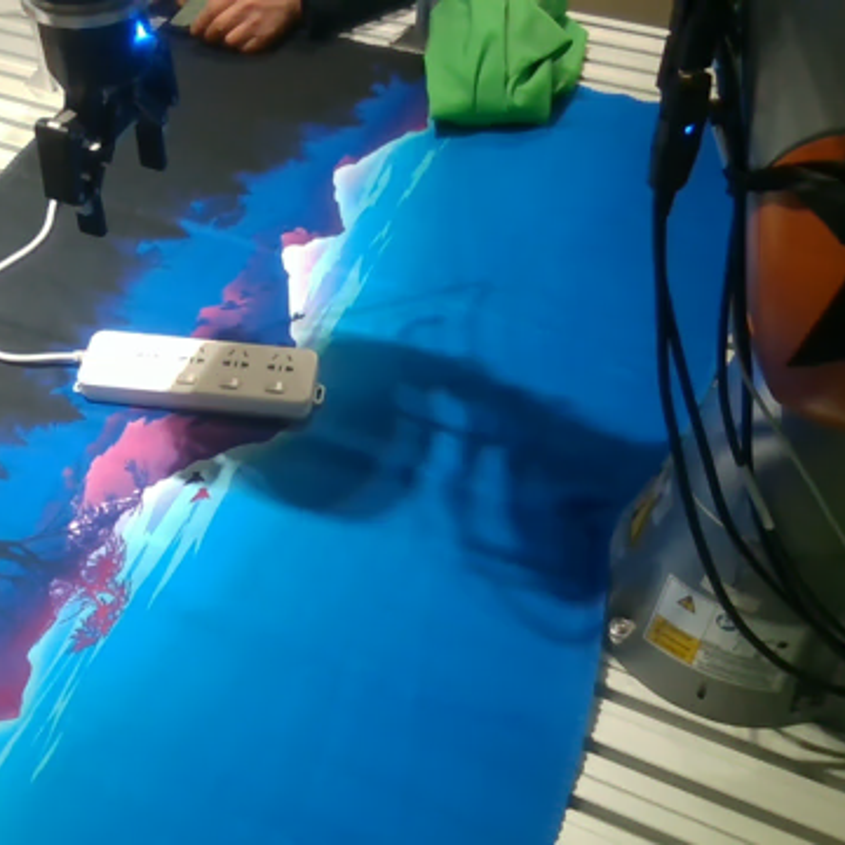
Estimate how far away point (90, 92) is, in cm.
73.2
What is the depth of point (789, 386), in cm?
51.9
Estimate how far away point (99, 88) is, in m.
0.72
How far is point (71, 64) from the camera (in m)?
0.71
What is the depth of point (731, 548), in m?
0.68
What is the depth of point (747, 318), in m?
0.53
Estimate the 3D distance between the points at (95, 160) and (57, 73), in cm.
6.4
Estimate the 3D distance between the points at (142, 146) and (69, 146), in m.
0.13
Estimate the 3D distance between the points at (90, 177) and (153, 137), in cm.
9.5
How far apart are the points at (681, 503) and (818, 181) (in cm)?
27.7
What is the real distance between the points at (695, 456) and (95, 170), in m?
0.45
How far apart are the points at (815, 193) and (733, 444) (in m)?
0.23
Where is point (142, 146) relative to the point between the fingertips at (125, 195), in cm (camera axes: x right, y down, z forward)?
1.1, -4.2, 1.5
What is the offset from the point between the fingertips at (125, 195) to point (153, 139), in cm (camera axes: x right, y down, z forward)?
2.1, -4.5, 0.4
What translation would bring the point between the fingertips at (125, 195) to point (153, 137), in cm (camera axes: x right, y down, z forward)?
2.2, -4.6, 0.2
